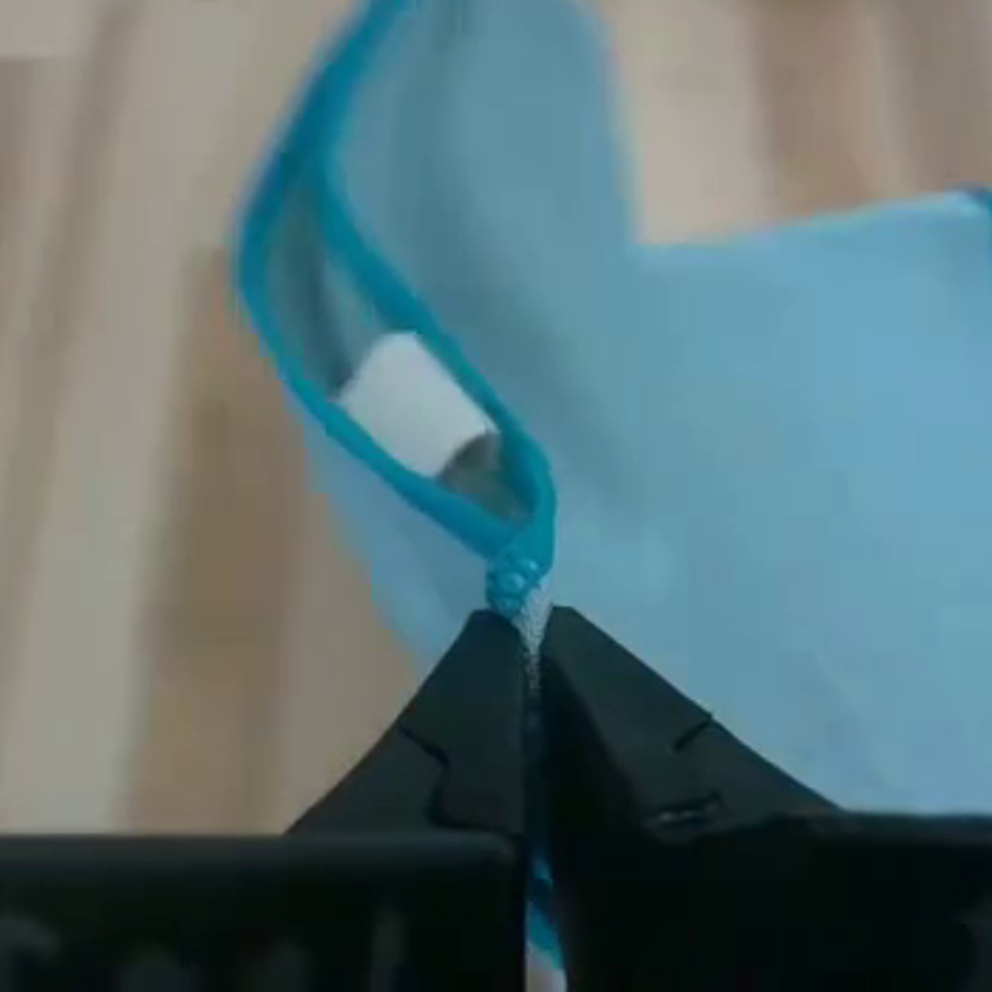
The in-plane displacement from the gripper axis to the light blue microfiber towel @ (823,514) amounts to 9.8 cm right and 3.9 cm down.
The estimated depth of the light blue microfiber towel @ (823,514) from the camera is 24.9 cm.
